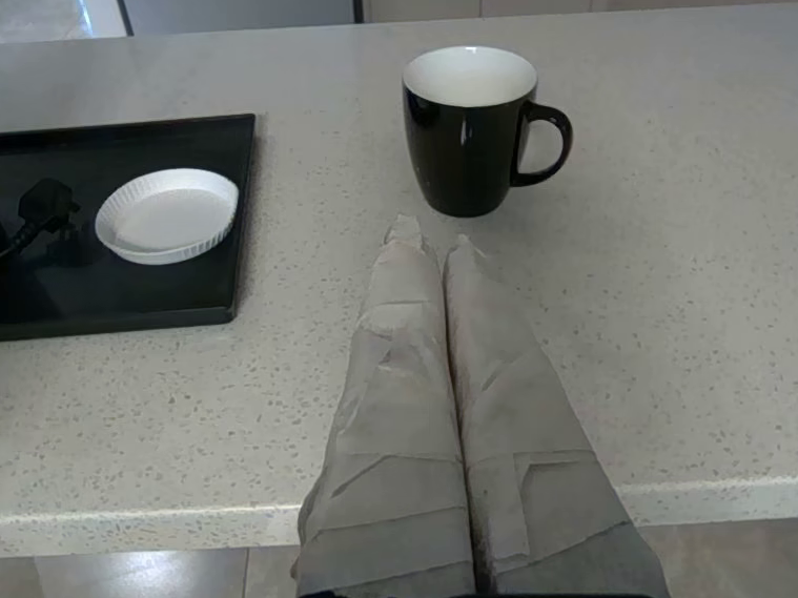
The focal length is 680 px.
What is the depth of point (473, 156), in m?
0.44
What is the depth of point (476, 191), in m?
0.47
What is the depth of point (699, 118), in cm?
57.7
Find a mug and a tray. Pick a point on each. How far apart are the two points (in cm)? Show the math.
Mug: at (478, 128), depth ~ 42.5 cm
Tray: at (126, 299), depth ~ 43.4 cm
Difference in the image plane ~ 24.7 cm
Depth difference = 43.4 - 42.5 = 0.9 cm
Straight-line distance = sqrt(difference in the image plane**2 + depth difference**2) = sqrt(24.7**2 + 0.9**2) = 24.7 cm
